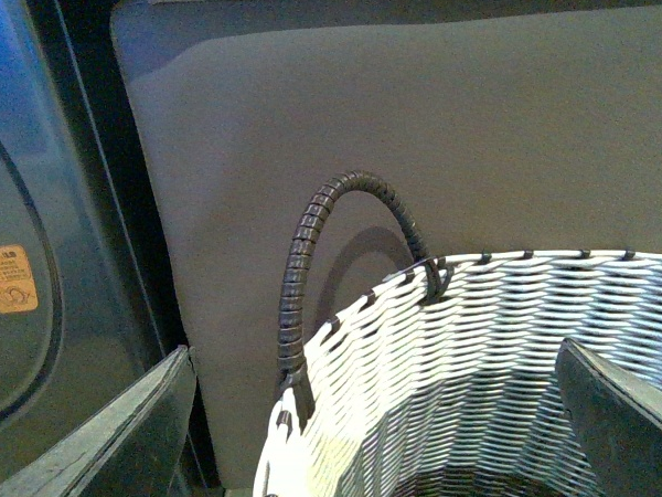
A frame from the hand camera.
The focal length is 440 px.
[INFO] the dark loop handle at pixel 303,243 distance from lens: 8.1 inches
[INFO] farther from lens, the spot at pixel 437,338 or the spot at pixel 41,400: the spot at pixel 41,400
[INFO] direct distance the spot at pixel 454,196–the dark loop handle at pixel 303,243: 5.8 inches
